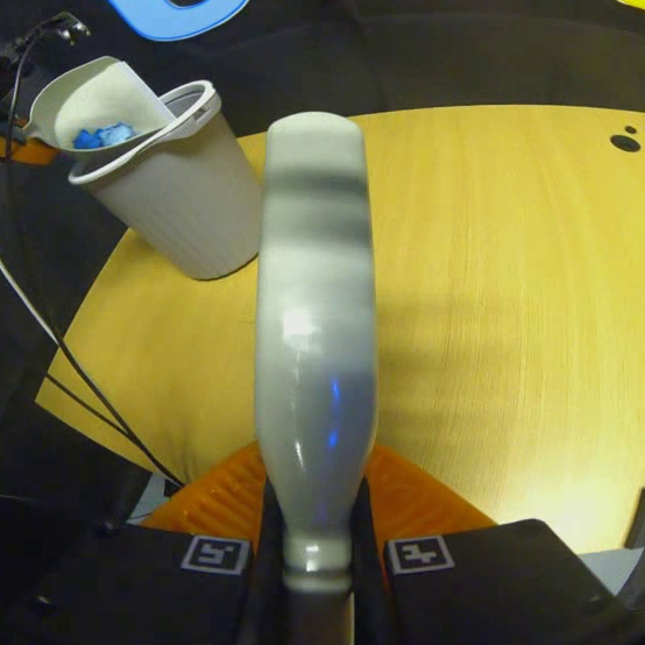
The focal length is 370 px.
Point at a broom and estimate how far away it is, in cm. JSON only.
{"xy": [312, 335], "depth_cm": 9.5}
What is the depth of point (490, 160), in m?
0.455
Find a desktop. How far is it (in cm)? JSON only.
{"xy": [547, 310], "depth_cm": 31.3}
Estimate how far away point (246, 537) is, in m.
0.074
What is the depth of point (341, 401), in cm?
9.2
